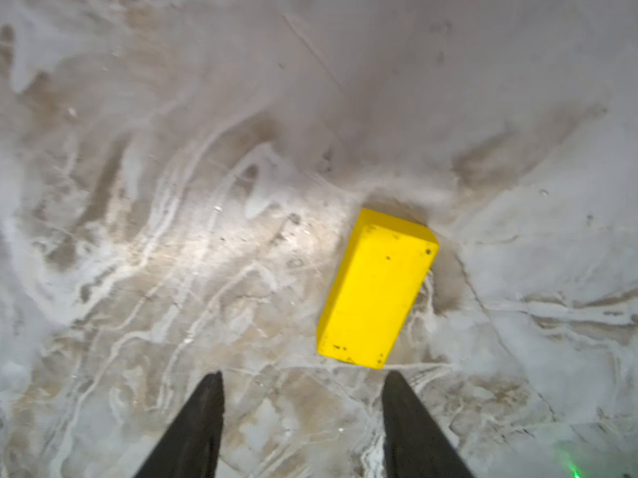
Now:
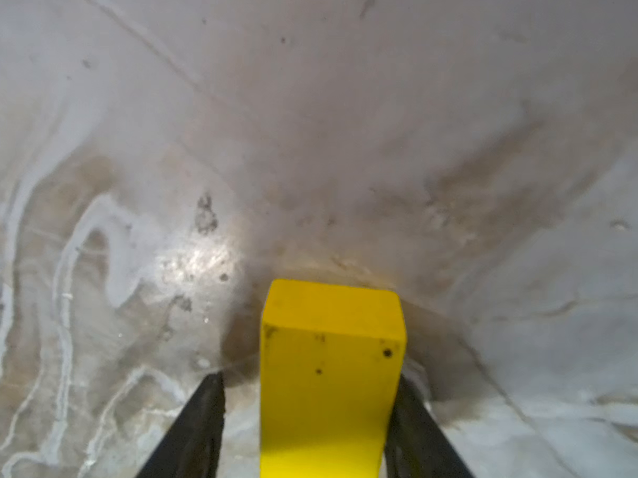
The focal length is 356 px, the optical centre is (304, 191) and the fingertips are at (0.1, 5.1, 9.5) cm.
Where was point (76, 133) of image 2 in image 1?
[260, 103]
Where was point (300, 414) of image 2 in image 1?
[368, 286]
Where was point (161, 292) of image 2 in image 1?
[283, 211]
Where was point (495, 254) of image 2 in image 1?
[481, 203]
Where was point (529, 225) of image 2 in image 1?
[500, 187]
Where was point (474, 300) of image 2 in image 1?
[466, 230]
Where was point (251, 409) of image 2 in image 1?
[320, 298]
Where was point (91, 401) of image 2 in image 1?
[207, 289]
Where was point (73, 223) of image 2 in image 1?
[238, 159]
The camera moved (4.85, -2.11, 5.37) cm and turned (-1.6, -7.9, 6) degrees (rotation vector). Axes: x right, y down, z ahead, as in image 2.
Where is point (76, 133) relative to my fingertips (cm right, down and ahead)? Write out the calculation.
Match in image 1: (260, 103)
Lens distortion: small
Without the rotation = (260, 103) rotated by (1.6, 7.9, -6) degrees = (300, 96)
Parallax in x = 300 - 76 = 224 px
Pixels from centre = 300 - 304 = -4 px
Depth = (focal length · move right - pixels from centre · move ahead) / parallax = (356 · 4.85 - (-4) · 5.37) / 224 = (1726.6 - (-21.48)) / 224 = 1748.08 / 224 = 7.8 cm
Right of the camera = (x - centre x) · depth / focal length = (76 - 304) · 7.8 / 356 = -5.0 cm
Down from the camera = (y - centre y) · depth / focal length = (133 - 191) · 7.8 / 356 = -1.3 cm
From the fingertips = (right, down, depth) - fingertips = (-5.0, -1.3, 7.8) - (0.1, 5.1, 9.5) = (-5.1, -6.4, -1.7) cm
Would closing now pinch that exact spot? no
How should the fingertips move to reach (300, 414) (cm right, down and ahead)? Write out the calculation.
Match in image 1: (368, 286)
Lens distortion: small
Without the rotation = (368, 286) rotated by (1.6, 7.9, -6) degrees = (429, 269)
Parallax in y = 269 - 414 = -145 px
Pixels from centre = 269 - 191 = 78 px
Depth = (focal length · move down - pixels from centre · move ahead) / parallax = (356 · (-2.11) - 78 · 5.37) / (-145) = (-751.16 - 418.86) / (-145) = -1170.02 / (-145) = 8.1 cm
Right of the camera ≈ -0.1 cm
Down from the camera ≈ 4.7 cm
From the fingertips = (right, down, depth) - fingertips = (-0.1, 4.7, 8.1) - (0.1, 5.1, 9.5) = (-0.2, -0.4, -1.4) cm
Would closing now pinch that exact spot? yes
